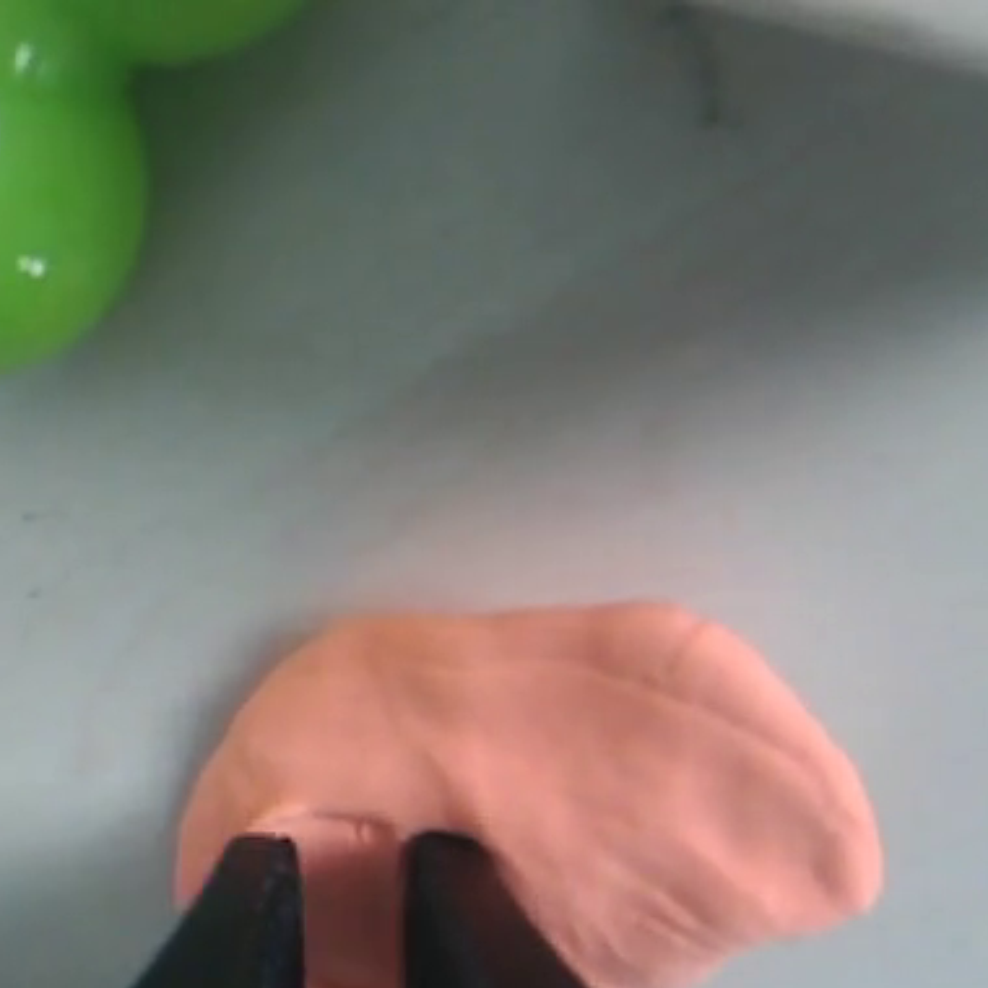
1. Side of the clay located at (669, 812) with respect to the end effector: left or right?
Right, as far as I can tell.
